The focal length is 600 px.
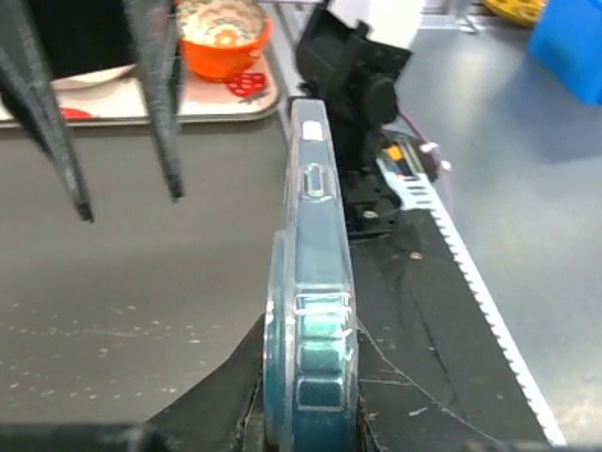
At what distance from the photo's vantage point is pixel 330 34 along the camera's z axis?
472mm

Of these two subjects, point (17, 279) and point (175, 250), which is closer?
point (17, 279)

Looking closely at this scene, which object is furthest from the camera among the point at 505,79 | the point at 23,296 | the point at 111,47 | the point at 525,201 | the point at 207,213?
the point at 505,79

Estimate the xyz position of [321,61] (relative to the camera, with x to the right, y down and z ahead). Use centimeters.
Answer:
(1.6, -13.0, 47.8)

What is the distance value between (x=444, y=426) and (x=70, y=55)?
22.7cm

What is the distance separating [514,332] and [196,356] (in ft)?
0.83

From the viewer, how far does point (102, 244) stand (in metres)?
0.48

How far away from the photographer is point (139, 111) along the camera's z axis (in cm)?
58.8

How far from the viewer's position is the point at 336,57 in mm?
465

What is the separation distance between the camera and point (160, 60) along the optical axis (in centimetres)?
21.0

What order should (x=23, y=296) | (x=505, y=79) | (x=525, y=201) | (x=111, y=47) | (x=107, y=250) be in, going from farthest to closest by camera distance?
1. (x=505, y=79)
2. (x=525, y=201)
3. (x=107, y=250)
4. (x=23, y=296)
5. (x=111, y=47)

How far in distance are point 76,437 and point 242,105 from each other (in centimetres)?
60.3

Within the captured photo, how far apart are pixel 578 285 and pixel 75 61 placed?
0.45 metres

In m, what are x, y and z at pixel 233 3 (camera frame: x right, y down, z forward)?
(-0.073, -0.238, 0.647)

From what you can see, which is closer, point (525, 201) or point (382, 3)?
point (382, 3)

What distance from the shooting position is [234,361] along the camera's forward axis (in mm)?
107

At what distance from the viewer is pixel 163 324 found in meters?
0.43

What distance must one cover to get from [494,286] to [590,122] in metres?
0.32

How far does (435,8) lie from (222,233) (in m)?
0.52

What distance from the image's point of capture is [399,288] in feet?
1.60

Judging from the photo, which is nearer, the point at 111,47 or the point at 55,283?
the point at 111,47

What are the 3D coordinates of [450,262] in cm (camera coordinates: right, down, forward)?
(13.0, 3.2, 51.6)

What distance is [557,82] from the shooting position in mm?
753
